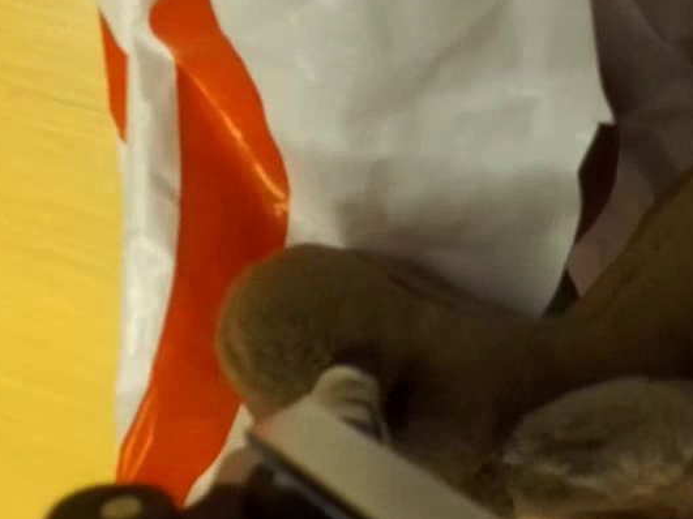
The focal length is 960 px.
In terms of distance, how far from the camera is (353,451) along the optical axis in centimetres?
11.4

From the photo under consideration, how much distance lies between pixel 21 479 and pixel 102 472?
0.06 meters

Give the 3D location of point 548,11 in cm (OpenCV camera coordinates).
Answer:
(3.3, -4.1, 15.4)

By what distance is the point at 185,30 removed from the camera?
0.18m

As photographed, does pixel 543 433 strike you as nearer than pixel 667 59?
Yes

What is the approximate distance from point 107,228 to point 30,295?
0.06m

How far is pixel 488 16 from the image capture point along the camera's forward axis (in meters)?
0.16

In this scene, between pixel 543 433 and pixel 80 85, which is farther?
pixel 80 85

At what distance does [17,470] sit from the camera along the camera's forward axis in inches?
18.67

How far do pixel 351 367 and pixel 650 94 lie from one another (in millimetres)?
116

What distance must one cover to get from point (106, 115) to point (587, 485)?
238mm

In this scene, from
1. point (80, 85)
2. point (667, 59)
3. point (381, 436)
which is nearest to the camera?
point (381, 436)

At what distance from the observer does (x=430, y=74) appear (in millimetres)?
163

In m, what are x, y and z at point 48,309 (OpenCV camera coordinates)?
(-0.119, 0.020, 0.404)

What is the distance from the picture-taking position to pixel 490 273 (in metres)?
0.17

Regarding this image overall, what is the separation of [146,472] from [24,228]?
7.63 inches

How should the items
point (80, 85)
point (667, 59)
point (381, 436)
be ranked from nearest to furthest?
point (381, 436), point (667, 59), point (80, 85)

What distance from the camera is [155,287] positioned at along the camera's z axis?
0.690ft

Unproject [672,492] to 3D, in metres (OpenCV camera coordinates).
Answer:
(0.052, 0.037, 0.147)

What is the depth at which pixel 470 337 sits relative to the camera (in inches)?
6.42

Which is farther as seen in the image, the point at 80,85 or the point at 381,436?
the point at 80,85

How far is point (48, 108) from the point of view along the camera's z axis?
13.65 inches

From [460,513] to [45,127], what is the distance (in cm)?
28.9
